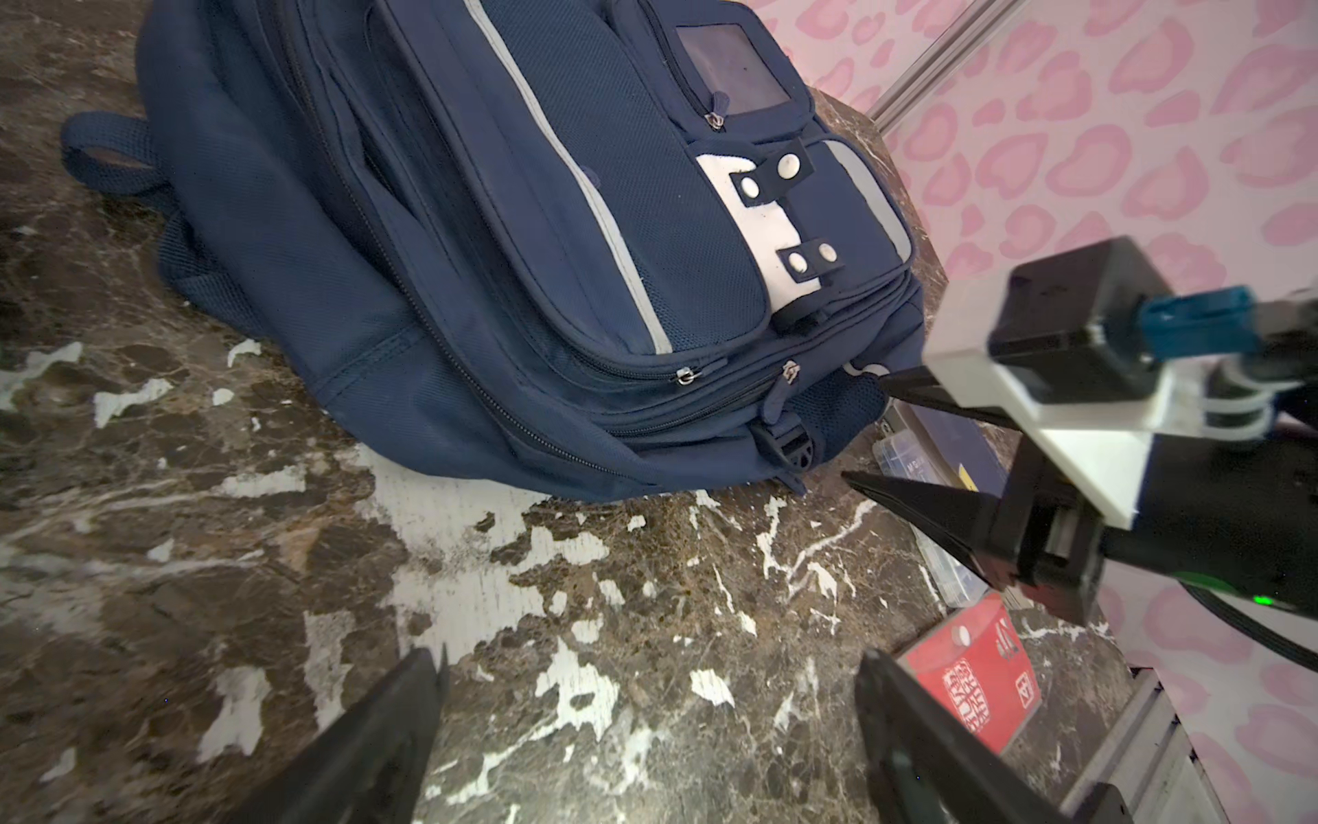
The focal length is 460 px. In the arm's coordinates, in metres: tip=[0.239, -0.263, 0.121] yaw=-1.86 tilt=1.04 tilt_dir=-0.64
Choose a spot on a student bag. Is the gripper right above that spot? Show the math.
Student bag: at (500, 250)
Going straight down, the gripper lands at: (489, 674)
Error right in the picture ≈ -0.033 m, after correcting for the viewing angle (in raw pixels, the point is right of the landing spot)
Error up in the picture ≈ 0.138 m
Picture right, in the arm's axes = (cos(yaw), sin(yaw)) = (cos(-1.86), sin(-1.86)) = (-0.285, -0.958)
Picture up, in the arm's axes = (-sin(yaw), cos(yaw)) = (0.958, -0.285)
Move = error right * picture right + error up * picture up = -0.033 * (-0.285, -0.958) + 0.138 * (0.958, -0.285) = (0.142, -0.008) m
Goal = tip + move = (0.239, -0.263) + (0.142, -0.008) = (0.381, -0.271) m
Length of the move = sqrt(0.142^2 + (-0.008)^2) = 0.142 m
Lined up (within 0.02 m)? 0.142 >= 0.02, so no
